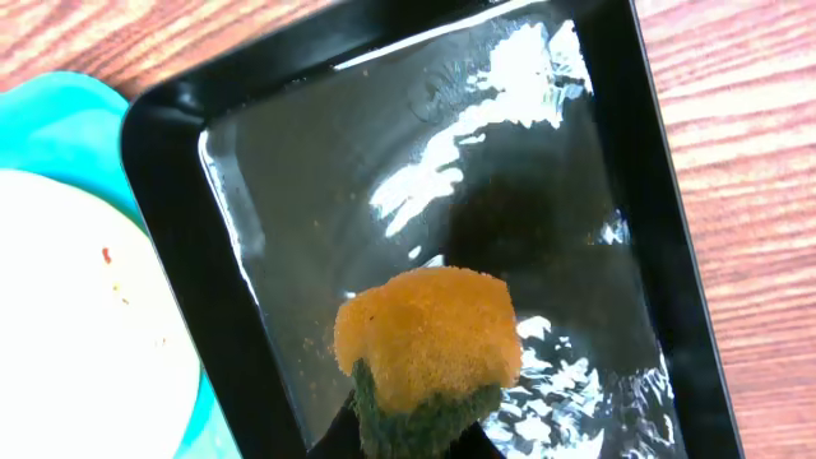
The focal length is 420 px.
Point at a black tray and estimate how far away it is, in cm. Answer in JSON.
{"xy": [310, 193], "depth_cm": 19.0}
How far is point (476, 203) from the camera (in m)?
0.176
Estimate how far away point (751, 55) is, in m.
0.151
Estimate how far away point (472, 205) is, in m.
0.177
